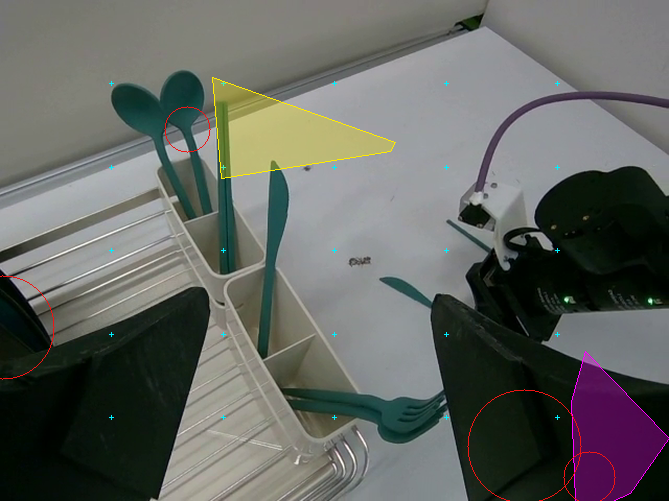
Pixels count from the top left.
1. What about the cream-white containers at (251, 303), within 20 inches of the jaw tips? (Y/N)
Y.
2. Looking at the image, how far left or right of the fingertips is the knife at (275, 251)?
Left by 1.5 inches.
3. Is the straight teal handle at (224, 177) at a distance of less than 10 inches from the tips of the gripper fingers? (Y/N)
Y.
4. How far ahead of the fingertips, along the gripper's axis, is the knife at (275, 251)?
4.2 inches.
